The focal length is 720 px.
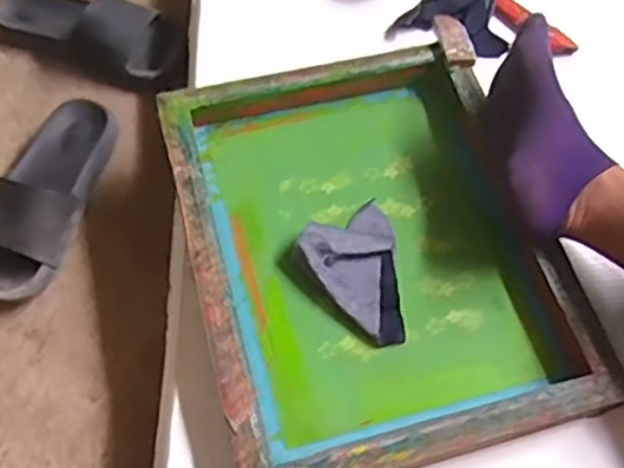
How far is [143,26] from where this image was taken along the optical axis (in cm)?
95.3

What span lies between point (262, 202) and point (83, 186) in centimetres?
23.2

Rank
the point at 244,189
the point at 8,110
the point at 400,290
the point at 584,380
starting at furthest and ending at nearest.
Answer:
the point at 8,110, the point at 244,189, the point at 400,290, the point at 584,380

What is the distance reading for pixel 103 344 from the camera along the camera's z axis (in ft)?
2.553

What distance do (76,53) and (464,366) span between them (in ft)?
2.081

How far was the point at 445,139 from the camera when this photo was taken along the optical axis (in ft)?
2.645

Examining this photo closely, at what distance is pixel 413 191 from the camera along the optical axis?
778 millimetres

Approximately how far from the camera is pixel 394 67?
2.739 feet

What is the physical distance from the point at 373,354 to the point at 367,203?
0.551ft

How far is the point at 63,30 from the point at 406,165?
49.6cm

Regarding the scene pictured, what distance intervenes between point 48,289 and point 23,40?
1.188 feet

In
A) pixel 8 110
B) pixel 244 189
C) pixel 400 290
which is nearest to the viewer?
pixel 400 290

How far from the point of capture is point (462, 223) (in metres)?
0.752

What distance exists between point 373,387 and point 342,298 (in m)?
0.092

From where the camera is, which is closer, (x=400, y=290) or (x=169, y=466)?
(x=169, y=466)

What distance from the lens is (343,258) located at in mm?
723

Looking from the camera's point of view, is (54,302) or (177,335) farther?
(54,302)

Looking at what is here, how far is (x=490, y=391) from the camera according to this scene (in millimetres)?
664

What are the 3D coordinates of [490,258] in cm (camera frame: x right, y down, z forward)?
(18.2, 2.5, 72.2)

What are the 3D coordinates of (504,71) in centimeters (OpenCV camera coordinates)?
(20.2, -17.0, 75.4)

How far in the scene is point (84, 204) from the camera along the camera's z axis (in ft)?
2.822

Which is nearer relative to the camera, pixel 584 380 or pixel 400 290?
pixel 584 380

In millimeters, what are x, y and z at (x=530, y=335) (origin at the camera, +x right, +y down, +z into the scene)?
(214, 99, 688)
